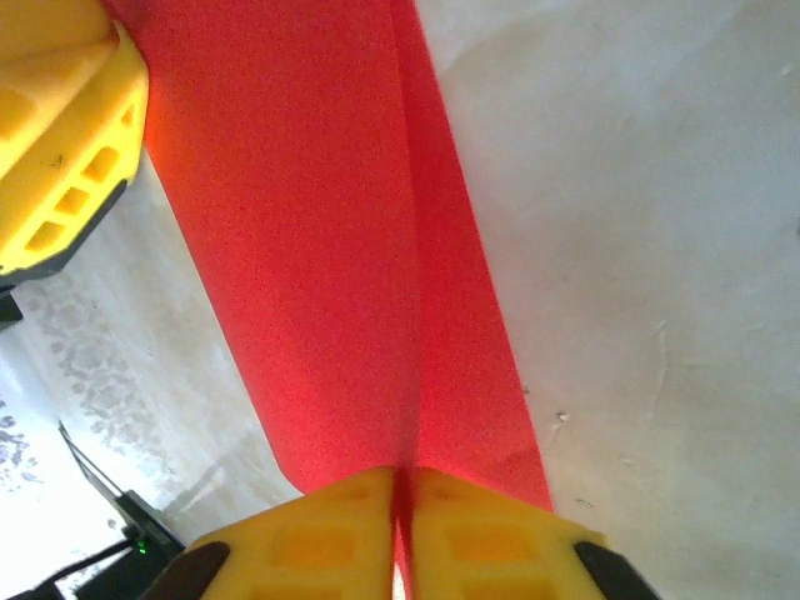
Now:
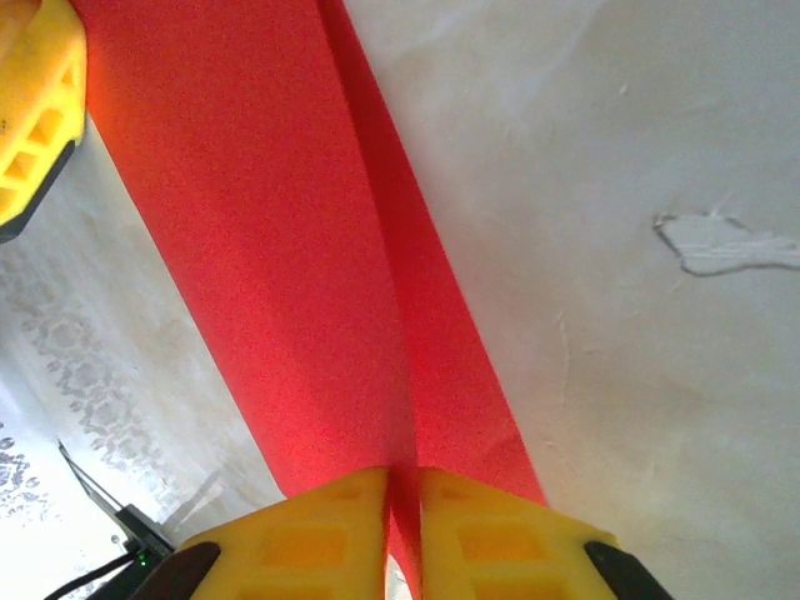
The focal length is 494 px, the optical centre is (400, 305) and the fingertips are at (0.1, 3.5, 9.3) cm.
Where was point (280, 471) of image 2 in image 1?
[289, 466]
